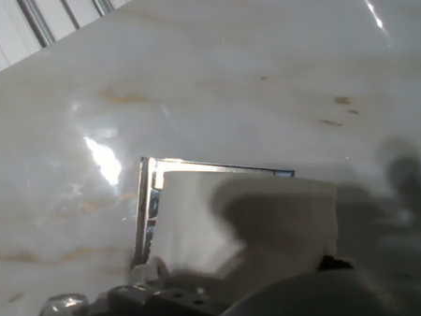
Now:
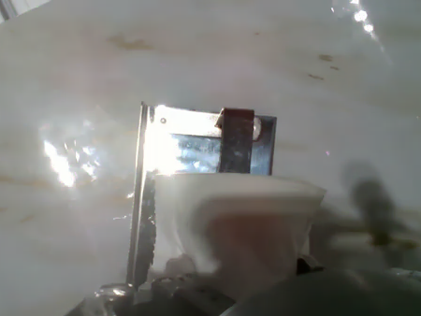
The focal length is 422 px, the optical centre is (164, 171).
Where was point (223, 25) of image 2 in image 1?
[225, 71]
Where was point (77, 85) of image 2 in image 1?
[66, 146]
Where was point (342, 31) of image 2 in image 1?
[361, 69]
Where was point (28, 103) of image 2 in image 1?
[13, 169]
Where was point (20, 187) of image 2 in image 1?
[8, 263]
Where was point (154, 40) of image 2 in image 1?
[150, 92]
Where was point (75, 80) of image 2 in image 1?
[64, 141]
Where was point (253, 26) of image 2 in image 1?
[259, 70]
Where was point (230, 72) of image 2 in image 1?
[236, 122]
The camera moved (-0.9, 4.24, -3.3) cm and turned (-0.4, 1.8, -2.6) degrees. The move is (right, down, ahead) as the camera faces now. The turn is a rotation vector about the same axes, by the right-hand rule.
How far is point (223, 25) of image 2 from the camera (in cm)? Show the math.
Match in image 1: (225, 71)
Lens distortion: small
Without the rotation = (225, 71) rotated by (0.4, -1.8, 2.6) degrees = (216, 71)
Disparity in y = 71 - 25 = 46 px
Pixels from centre = 71 - 171 = -100 px
Depth = (focal length * move down - pixels from centre * move ahead) / disparity = (422 * 4.24 - (-100) * (-3.3)) / 46 = (1789.28 - 330) / 46 = 1459.28 / 46 = 31.7 cm
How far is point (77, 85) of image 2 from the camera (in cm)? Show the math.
Match in image 1: (66, 146)
Lens distortion: small
Without the rotation = (66, 146) rotated by (0.4, -1.8, 2.6) degrees = (53, 138)
Disparity in y = 138 - 85 = 53 px
Pixels from centre = 138 - 171 = -33 px
Depth = (focal length * move down - pixels from centre * move ahead) / disparity = (422 * 4.24 - (-33) * (-3.3)) / 53 = (1789.28 - 108.9) / 53 = 1680.38 / 53 = 31.7 cm
